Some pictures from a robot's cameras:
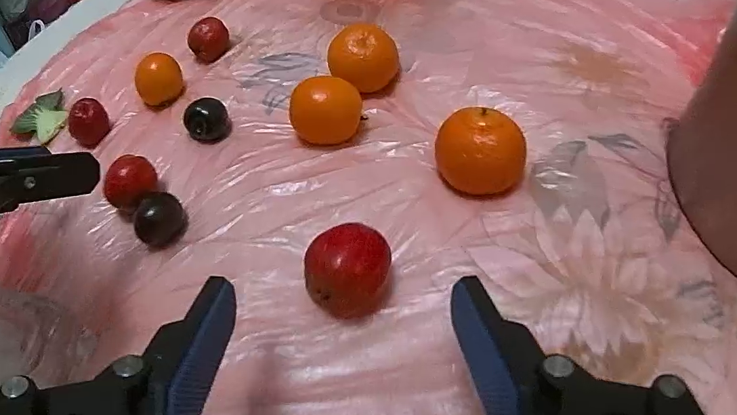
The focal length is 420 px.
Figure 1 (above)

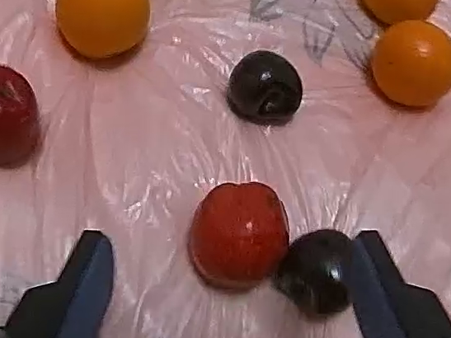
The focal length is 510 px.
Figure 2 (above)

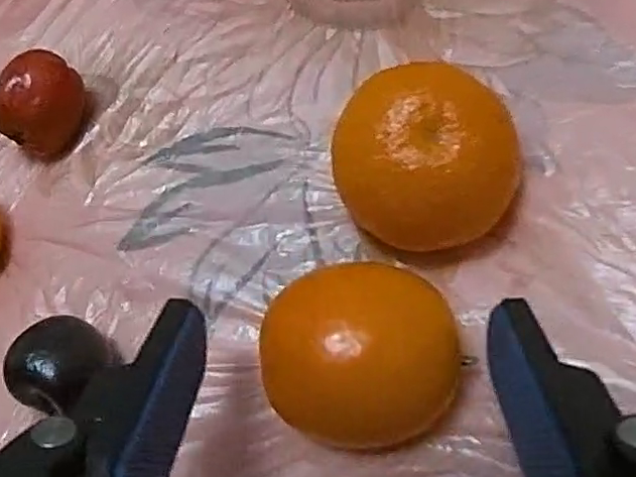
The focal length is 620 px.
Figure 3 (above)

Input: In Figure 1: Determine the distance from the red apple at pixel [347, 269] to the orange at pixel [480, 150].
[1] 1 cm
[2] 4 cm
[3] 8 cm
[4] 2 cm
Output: 3
